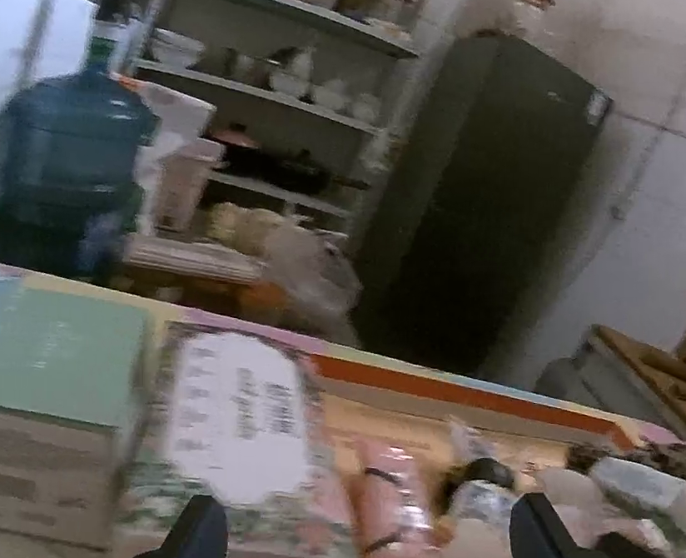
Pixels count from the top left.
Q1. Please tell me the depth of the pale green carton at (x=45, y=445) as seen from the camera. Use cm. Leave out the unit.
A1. 14.6

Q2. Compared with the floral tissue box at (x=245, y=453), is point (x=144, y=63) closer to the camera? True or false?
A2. false

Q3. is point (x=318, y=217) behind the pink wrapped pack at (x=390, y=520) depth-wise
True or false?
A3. true

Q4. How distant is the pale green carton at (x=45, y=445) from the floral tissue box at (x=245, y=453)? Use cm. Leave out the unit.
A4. 7.3

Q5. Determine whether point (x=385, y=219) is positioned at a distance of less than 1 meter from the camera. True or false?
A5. false

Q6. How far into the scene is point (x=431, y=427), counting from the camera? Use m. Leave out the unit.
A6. 0.343

